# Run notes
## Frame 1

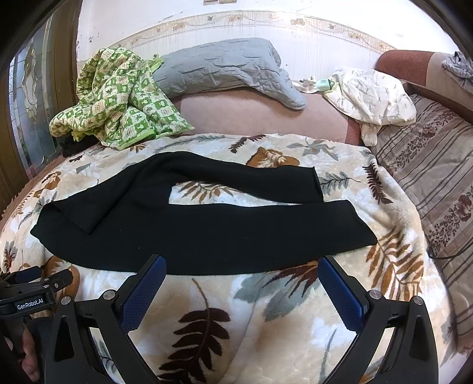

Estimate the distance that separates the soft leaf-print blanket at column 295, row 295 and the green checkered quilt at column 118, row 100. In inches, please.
26.8 in
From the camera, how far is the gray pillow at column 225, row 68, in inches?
18.3 in
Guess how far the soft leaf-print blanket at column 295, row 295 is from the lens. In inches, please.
6.9 in
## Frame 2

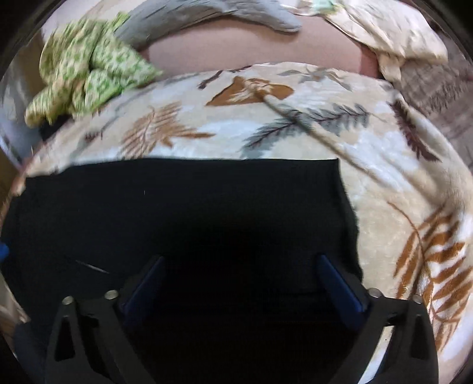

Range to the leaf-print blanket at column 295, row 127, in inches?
7.6 in
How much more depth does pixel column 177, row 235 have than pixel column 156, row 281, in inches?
1.3 in
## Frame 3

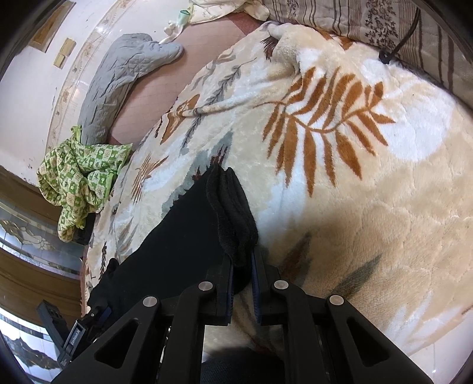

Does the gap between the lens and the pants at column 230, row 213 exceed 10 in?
Nope
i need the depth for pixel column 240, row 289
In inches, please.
4.8 in
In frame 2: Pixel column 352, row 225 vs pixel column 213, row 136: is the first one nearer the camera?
Yep
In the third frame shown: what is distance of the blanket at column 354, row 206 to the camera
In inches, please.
3.7 in
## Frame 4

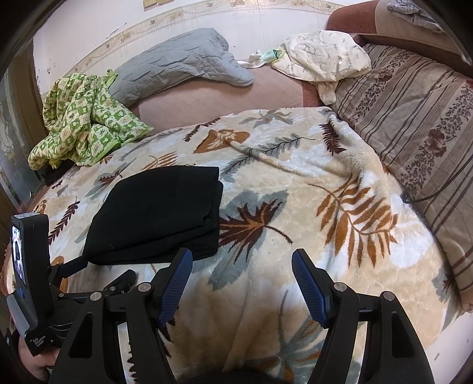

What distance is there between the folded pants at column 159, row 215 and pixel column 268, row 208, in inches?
5.5 in
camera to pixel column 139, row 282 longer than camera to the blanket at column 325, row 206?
Nope
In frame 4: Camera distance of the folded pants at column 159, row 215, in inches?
7.8 in
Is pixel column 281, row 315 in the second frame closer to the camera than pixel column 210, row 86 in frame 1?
Yep
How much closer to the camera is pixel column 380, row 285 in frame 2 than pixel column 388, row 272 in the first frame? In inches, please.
3.2 in
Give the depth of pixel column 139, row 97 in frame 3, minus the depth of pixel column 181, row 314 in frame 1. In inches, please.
13.2 in
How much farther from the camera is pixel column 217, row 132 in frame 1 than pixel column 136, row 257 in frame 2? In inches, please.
19.4 in
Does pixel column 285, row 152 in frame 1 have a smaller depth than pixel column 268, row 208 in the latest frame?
Nope
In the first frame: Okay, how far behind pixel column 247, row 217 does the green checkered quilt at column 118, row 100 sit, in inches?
6.2 in
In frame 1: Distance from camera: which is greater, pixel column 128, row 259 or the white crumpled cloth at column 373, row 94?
The white crumpled cloth at column 373, row 94
